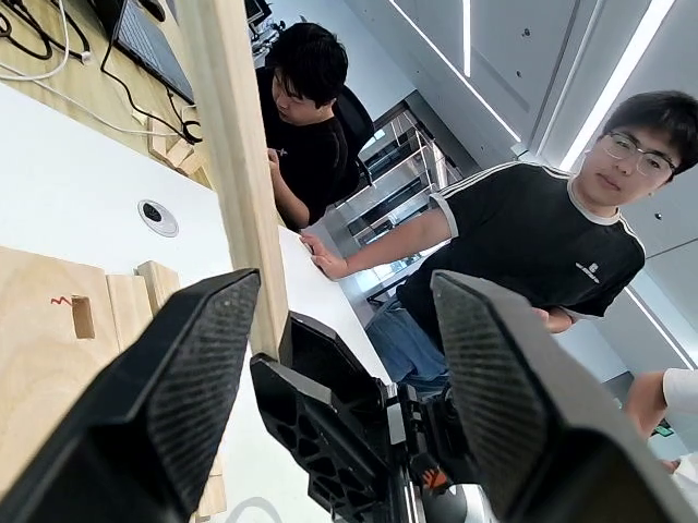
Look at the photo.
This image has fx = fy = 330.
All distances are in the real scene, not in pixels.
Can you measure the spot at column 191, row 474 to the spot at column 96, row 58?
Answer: Around 71.8 cm, point to point.
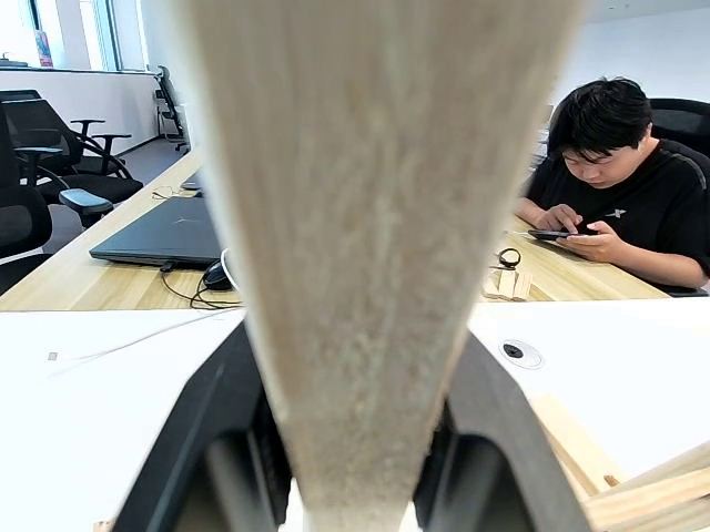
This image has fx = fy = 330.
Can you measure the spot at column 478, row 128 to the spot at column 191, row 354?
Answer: Around 43.7 cm, point to point.
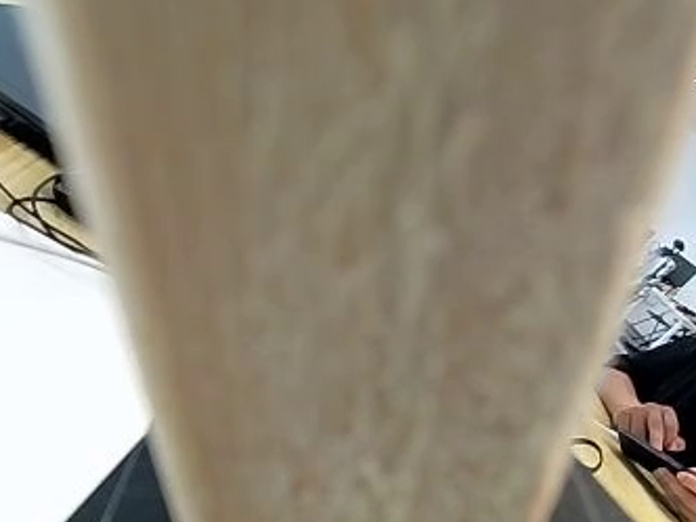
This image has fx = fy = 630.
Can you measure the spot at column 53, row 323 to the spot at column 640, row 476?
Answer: Around 85.0 cm, point to point.
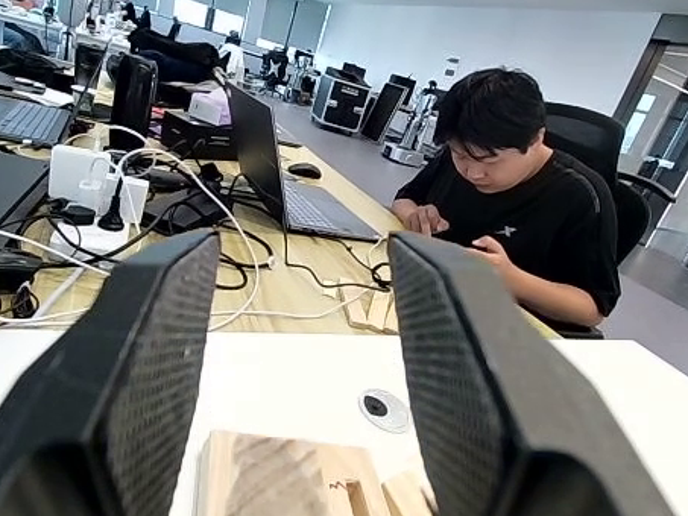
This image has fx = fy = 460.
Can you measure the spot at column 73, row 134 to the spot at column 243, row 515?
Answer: Around 102.8 cm, point to point.
